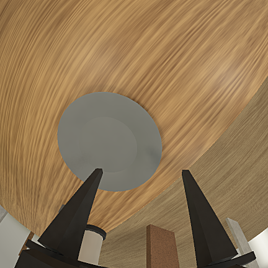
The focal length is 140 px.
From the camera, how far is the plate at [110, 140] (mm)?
Its depth is about 248 mm.
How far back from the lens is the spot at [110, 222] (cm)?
35.2 cm from the camera.
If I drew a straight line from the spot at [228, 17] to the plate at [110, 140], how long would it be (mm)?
Close to 319 mm.
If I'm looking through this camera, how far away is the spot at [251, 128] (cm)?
About 102.1 cm.
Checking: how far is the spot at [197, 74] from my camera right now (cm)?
I'd estimate 19.5 cm.
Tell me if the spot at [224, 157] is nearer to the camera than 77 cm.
nope
